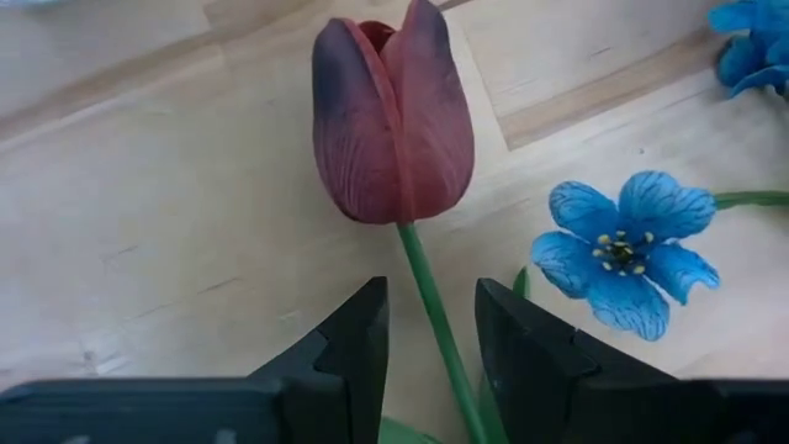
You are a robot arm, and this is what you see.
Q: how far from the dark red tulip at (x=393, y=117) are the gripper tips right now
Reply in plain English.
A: The straight-line distance between the gripper tips and the dark red tulip at (x=393, y=117) is 5.3 cm.
